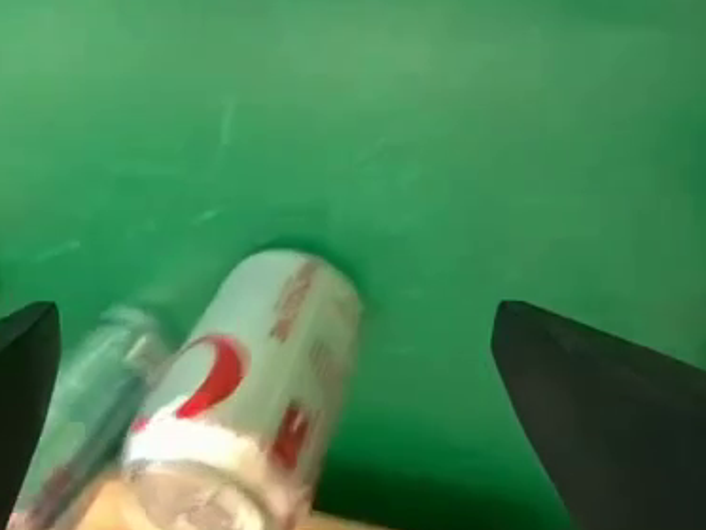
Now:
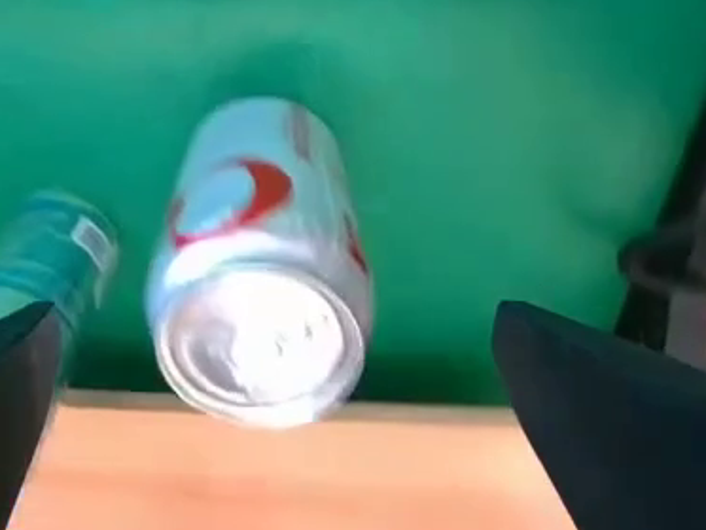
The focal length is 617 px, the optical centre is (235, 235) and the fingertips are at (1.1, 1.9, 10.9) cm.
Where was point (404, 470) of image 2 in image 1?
out of view
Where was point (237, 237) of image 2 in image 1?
[175, 428]
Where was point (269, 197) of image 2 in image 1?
[215, 391]
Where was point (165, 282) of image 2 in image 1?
[131, 451]
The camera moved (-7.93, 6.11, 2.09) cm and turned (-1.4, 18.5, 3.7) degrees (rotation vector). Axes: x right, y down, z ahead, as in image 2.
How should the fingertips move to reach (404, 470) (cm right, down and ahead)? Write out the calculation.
Match in image 1: out of view, so can't triangulate
Depth by eye ≈ 29.9 cm
Right of the camera = (x - centre x) · depth / focal length = (404 - 235) · 29.9 / 617 = 8.2 cm
Down from the camera = (y - centre y) · depth / focal length = (470 - 235) · 29.9 / 617 = 11.4 cm
From the fingertips = (right, down, depth) - fingertips = (8.2, 11.4, 29.9) - (1.1, 1.9, 10.9) = (7.1, 9.5, 19.0) cm
Would the fingertips close on that exact spot? no
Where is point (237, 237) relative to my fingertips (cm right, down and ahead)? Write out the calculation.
Match in image 1: (175, 428)
Lens distortion: small
With the camera's turn undone = (175, 428) rotated by (1.4, -18.5, -3.7) degrees = (-25, 438)
Parallax in x = -25 - 237 = -262 px
Pixels from centre = -25 - 235 = -260 px
Depth = (focal length · move right - pixels from centre · move ahead) / parallax = (617 · (-7.93) - (-260) · 2.09) / (-262) = (-4892.81 - (-543.4)) / (-262) = -4349.41 / (-262) = 16.6 cm
Right of the camera = (x - centre x) · depth / focal length = (237 - 235) · 16.6 / 617 = 0.1 cm
Down from the camera = (y - centre y) · depth / focal length = (237 - 235) · 16.6 / 617 = 0.1 cm
From the fingertips = (right, down, depth) - fingertips = (0.1, 0.1, 16.6) - (1.1, 1.9, 10.9) = (-1.0, -1.8, 5.7) cm
Would the fingertips close on that exact spot? no
